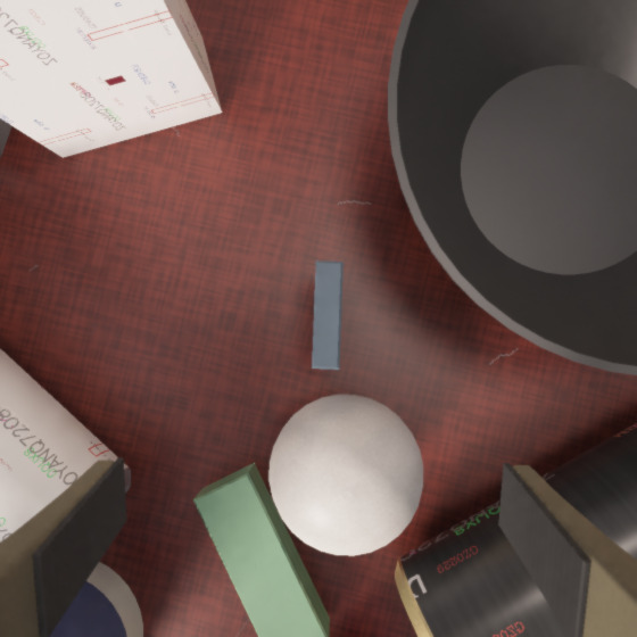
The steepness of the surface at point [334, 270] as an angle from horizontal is 2°.
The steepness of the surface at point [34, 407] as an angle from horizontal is 75°.
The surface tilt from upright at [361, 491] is 81°.
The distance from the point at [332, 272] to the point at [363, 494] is 0.071m.
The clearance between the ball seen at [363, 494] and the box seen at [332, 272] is 0.011m.
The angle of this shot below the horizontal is 87°.
